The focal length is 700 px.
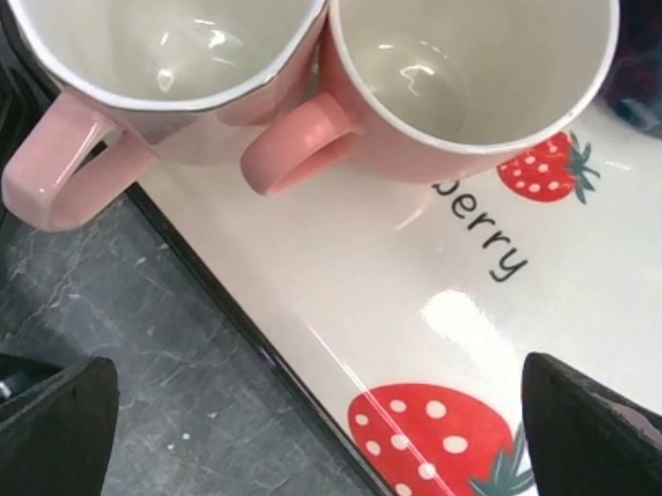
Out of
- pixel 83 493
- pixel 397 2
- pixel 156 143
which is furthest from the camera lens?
pixel 397 2

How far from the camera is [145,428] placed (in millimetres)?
280

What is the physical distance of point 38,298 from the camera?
0.281 meters

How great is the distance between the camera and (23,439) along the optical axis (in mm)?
100

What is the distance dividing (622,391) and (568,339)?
3.2cm

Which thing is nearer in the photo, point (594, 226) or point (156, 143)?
point (156, 143)

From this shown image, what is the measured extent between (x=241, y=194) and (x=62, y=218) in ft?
0.315

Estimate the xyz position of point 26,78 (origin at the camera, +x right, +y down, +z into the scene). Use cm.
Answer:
(-12.2, -6.8, 28.4)

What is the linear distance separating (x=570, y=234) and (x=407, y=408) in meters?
0.101

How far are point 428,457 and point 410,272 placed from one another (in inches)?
3.02

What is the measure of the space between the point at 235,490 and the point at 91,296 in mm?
98

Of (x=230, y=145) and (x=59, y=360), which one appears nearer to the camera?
(x=230, y=145)

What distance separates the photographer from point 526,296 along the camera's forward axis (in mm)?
295

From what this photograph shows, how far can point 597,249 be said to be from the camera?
0.300m

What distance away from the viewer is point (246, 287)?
0.935 feet

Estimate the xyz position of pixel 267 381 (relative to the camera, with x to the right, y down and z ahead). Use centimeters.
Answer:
(-2.6, 5.5, 28.7)

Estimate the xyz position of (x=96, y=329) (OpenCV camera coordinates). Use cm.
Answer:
(-9.5, 3.3, 28.2)

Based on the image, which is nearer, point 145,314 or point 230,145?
point 230,145

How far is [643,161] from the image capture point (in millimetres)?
305

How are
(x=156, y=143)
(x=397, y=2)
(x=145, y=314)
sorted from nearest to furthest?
1. (x=156, y=143)
2. (x=397, y=2)
3. (x=145, y=314)

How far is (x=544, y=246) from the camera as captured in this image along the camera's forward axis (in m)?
0.298

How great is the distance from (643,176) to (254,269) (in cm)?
17.1

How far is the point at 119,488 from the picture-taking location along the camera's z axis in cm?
27.7
